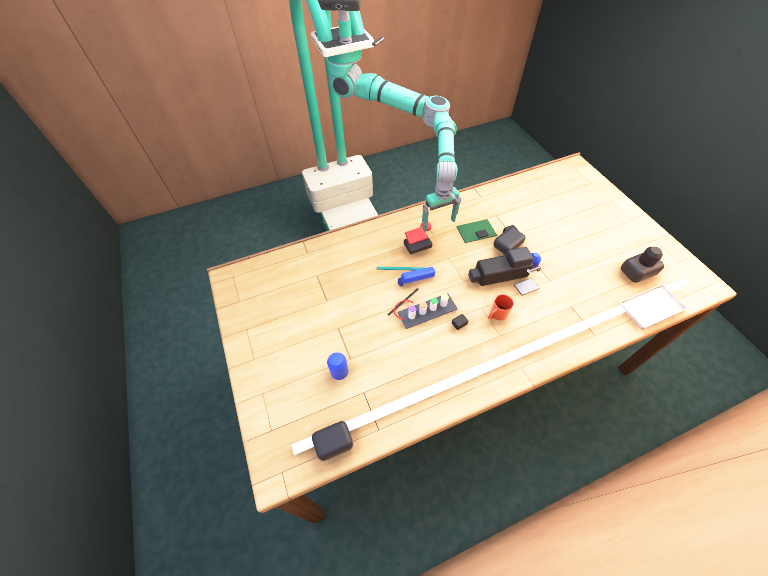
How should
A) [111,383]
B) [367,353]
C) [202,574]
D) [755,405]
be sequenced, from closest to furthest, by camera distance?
[367,353] < [755,405] < [202,574] < [111,383]

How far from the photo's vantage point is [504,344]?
4.847 ft

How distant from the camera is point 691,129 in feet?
7.395

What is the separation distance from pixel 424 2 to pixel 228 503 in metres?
3.229

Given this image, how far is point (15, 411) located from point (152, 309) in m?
1.180

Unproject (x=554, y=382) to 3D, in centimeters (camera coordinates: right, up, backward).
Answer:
(97.3, -53.9, -221.7)

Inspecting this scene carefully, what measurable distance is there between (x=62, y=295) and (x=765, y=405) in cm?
303.0

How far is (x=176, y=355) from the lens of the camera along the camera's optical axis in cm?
234.5

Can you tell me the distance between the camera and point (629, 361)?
2149 millimetres

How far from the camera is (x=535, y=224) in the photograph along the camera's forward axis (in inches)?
71.90

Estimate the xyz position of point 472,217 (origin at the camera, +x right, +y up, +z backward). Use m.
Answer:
(0.423, 0.337, -1.858)

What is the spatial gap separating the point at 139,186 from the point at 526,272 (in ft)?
8.958

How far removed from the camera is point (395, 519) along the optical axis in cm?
184.6

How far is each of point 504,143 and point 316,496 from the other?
3.132 meters

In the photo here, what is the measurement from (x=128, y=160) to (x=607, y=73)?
330.0 cm

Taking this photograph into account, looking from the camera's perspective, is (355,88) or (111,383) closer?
(355,88)

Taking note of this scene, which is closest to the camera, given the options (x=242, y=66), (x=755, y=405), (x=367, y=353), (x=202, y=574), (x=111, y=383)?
(x=367, y=353)

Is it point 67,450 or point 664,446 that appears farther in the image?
point 664,446

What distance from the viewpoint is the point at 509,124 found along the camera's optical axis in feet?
11.932

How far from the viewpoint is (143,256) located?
2.789m

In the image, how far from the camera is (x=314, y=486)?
121.6 cm

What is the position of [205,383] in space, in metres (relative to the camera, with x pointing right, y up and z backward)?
(-1.031, -0.551, -2.243)

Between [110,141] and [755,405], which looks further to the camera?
[110,141]
